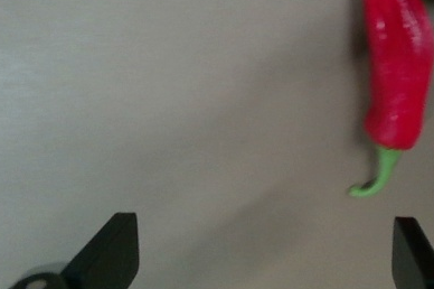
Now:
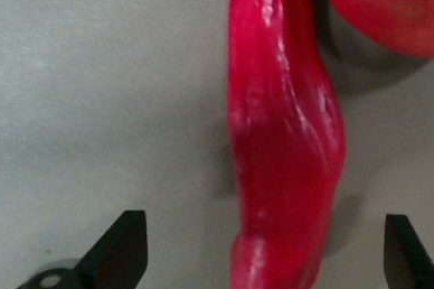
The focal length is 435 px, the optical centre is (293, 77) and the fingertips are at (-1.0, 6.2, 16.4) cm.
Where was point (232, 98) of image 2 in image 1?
[367, 20]
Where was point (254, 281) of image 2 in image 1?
[388, 131]
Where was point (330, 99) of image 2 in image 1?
[426, 16]
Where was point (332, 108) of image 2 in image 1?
[427, 21]
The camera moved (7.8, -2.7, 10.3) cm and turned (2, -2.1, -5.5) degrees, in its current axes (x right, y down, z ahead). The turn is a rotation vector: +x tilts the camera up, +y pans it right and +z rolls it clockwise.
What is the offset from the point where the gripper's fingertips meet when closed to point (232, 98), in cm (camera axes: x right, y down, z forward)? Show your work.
Same point in image 1: (367, 20)
Lens distortion: small
With the camera's turn undone = (367, 20) rotated by (-2, 2.1, 5.5) degrees = (388, 43)
Parallax in x = 388 − 232 = 156 px
Pixels from centre = 388 − 293 = 95 px
Depth = (focal length × move right − pixels from centre × move ahead) / parallax = (435 × 7.8 − 95 × 10.3) / 156 = (3393 − 978.5) / 156 = 2414.5 / 156 = 15.5 cm
Right of the camera = (x − centre x) × depth / focal length = (232 − 293) × 15.5 / 435 = -2.2 cm
Down from the camera = (y − centre y) × depth / focal length = (98 − 77) × 15.5 / 435 = 0.7 cm
From the fingertips = (right, down, depth) − fingertips = (-2.2, 0.7, 15.5) − (-1.0, 6.2, 16.4) = (-1.2, -5.5, -0.9) cm
Between the fingers? no
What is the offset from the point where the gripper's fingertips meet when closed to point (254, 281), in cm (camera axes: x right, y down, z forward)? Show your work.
Same point in image 1: (388, 131)
Lens distortion: small
With the camera's turn undone = (388, 131) rotated by (-2, 2.1, 5.5) degrees = (399, 157)
Parallax in x = 399 − 254 = 145 px
Pixels from centre = 399 − 293 = 106 px
Depth = (focal length × move right − pixels from centre × move ahead) / parallax = (435 × 7.8 − 106 × 10.3) / 145 = (3393 − 1091.8) / 145 = 2301.2 / 145 = 15.9 cm
Right of the camera = (x − centre x) × depth / focal length = (254 − 293) × 15.9 / 435 = -1.4 cm
Down from the camera = (y − centre y) × depth / focal length = (281 − 77) × 15.9 / 435 = 7.5 cm
From the fingertips = (right, down, depth) − fingertips = (-1.4, 7.5, 15.9) − (-1.0, 6.2, 16.4) = (-0.4, 1.3, -0.5) cm
Between the fingers? maybe
